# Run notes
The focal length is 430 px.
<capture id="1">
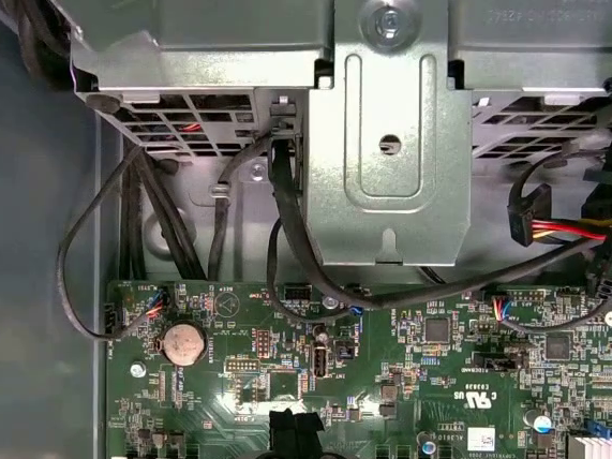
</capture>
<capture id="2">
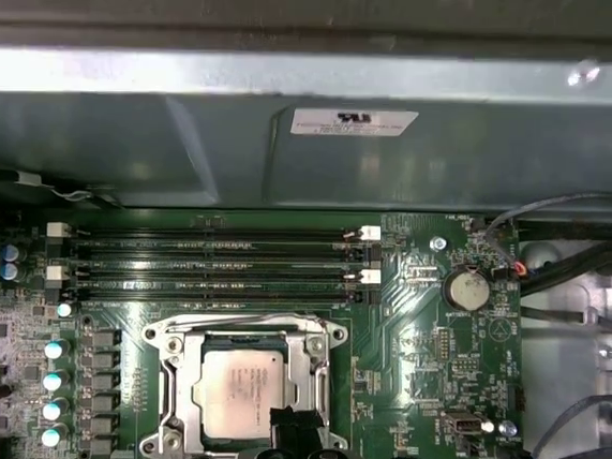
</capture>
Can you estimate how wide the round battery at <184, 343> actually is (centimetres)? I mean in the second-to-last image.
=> 2.2
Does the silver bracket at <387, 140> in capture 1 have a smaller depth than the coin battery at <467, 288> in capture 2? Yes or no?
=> Yes
